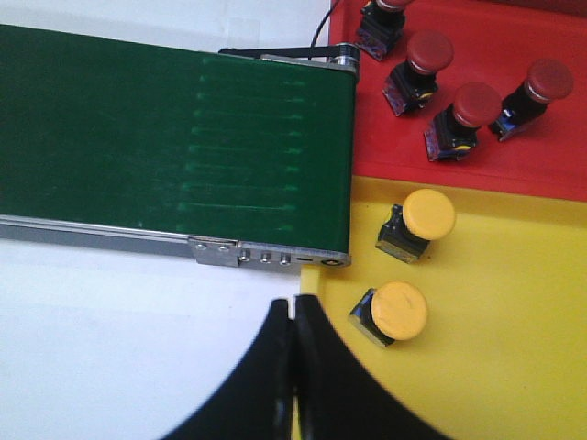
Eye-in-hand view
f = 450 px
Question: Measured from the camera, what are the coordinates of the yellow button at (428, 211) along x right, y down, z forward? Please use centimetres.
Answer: (9.7, 0.1, 31.9)

